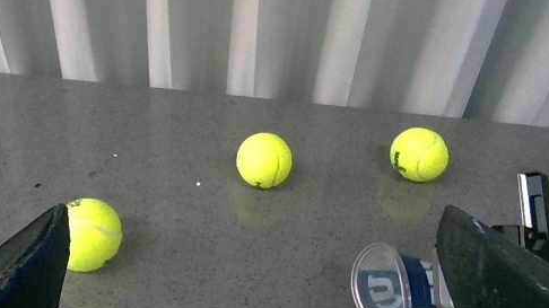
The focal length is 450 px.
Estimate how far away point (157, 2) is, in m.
0.69
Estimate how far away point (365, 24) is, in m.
0.67
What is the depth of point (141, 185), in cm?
55.0
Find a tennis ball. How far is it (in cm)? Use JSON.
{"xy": [418, 150], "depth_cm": 55.5}
